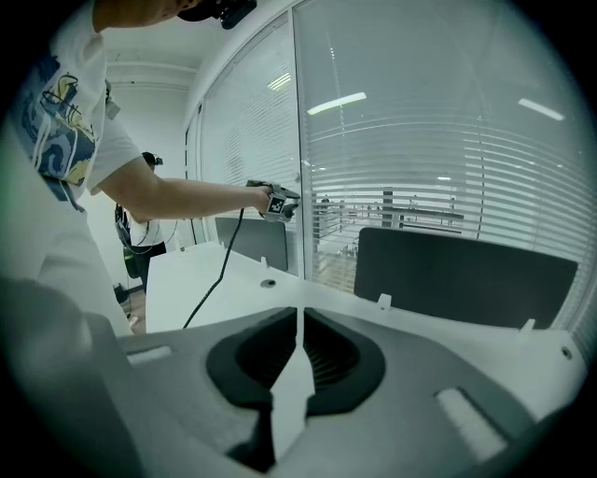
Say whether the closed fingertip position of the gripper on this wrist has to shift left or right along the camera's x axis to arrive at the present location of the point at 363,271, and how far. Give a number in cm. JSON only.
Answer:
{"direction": "right", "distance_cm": 20.2}

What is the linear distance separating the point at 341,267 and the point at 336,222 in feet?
0.527

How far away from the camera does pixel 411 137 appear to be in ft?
0.884

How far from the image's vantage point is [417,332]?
0.260 meters

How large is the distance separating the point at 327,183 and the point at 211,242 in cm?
123.7

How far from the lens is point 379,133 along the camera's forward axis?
320 mm

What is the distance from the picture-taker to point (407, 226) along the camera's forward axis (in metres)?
0.333

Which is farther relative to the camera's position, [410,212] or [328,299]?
[328,299]

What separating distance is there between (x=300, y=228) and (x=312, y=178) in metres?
0.193

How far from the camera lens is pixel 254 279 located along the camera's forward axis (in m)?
0.606

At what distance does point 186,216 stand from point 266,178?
1.523 ft

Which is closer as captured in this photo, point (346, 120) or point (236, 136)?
point (346, 120)

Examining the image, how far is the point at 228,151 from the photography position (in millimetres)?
809

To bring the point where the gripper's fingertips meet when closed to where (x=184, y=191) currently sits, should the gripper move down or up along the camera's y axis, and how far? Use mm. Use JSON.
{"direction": "up", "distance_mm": 142}

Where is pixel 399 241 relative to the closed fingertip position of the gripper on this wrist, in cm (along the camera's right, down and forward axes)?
(26.9, -4.3, 21.6)

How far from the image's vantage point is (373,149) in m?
0.345

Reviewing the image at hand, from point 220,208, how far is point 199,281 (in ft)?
1.672

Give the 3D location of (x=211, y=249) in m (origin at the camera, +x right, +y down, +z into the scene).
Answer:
(-0.705, 0.096, 1.014)

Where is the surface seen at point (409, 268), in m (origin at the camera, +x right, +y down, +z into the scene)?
(0.295, 0.082, 0.315)

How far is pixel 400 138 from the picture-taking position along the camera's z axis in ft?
0.947

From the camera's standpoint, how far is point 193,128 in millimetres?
1334

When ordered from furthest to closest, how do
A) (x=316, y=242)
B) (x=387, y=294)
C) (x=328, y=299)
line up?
(x=316, y=242)
(x=328, y=299)
(x=387, y=294)

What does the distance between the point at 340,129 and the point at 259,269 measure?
69.5 centimetres

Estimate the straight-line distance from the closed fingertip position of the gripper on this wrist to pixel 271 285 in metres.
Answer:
0.489

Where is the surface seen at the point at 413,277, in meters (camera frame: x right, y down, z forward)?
(0.308, 0.108, 0.311)

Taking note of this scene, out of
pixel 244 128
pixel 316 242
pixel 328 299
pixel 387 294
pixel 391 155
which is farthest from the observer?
pixel 244 128

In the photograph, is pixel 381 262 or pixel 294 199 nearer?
pixel 381 262
